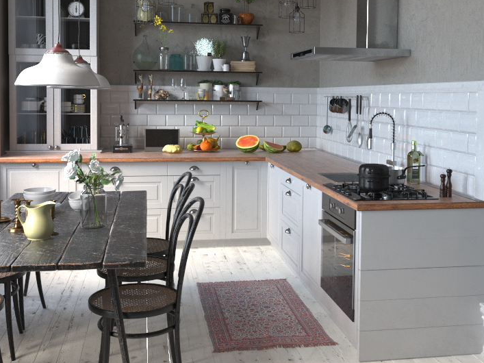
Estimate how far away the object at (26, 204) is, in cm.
299.7
